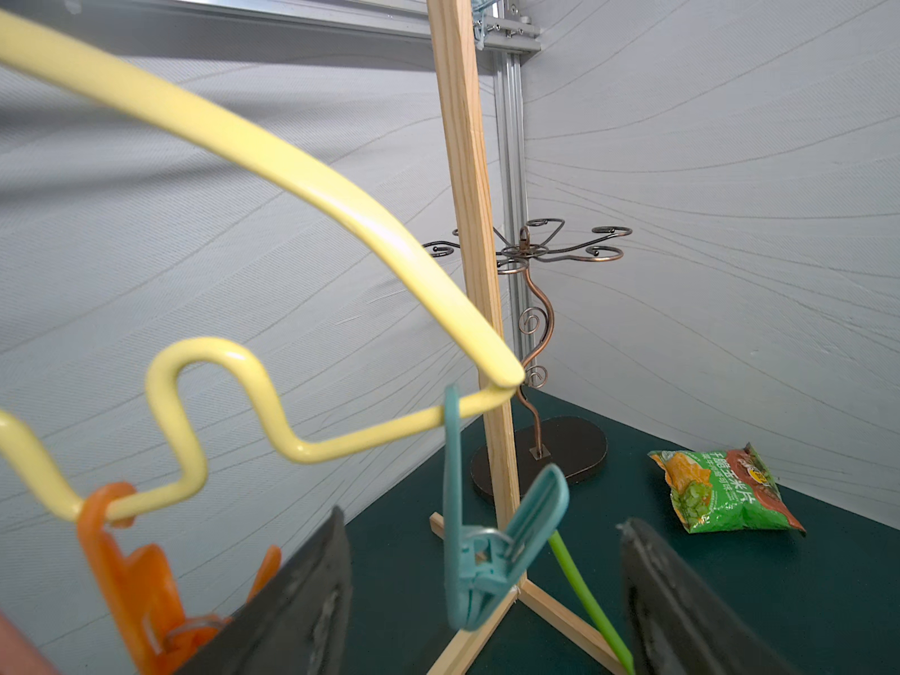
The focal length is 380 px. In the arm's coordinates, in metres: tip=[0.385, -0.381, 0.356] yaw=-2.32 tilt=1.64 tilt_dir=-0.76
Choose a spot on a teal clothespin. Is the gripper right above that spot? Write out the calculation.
Teal clothespin: pixel (462, 572)
Going straight down, the gripper lands at: (493, 581)
Gap right in the image ≈ -0.008 m
Gap up in the image ≈ 0.002 m
Image right, in the arm's axes = (cos(yaw), sin(yaw)) = (cos(-2.32), sin(-2.32)) = (-0.681, -0.732)
Image up, in the arm's axes = (-sin(yaw), cos(yaw)) = (0.732, -0.681)
Move = gap right · image right + gap up · image up = -0.008 · (-0.681, -0.732) + 0.002 · (0.732, -0.681) = (0.007, 0.004) m
Goal = tip + move = (0.385, -0.381) + (0.007, 0.004) = (0.392, -0.377) m
Length of the move = √(0.007² + 0.004²) = 0.008 m
Lined up (within 0.02 m)? 0.008 < 0.02, so yes
